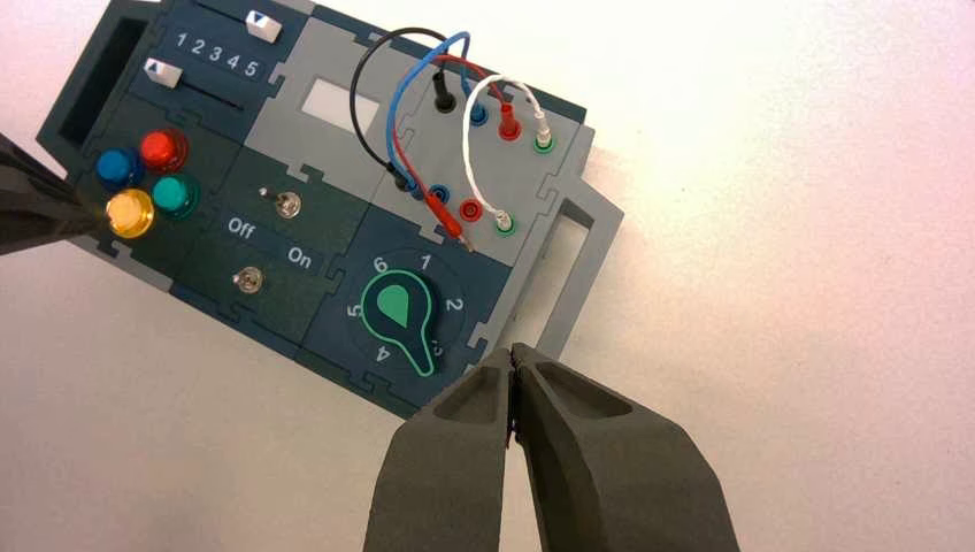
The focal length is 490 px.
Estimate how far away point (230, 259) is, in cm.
31.8
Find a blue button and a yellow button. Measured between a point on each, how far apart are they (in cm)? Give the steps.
Blue button: at (120, 169), depth ≈ 32.5 cm
Yellow button: at (130, 209), depth ≈ 32.3 cm
Gap across the image ≈ 2.9 cm
Depth gap = 32.5 − 32.3 = 0.2 cm
Total distance = √(gap across the image² + depth gap²) = √(2.9² + 0.2²) = 2.9 cm
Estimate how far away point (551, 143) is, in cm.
30.1
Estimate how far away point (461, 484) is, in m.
0.070
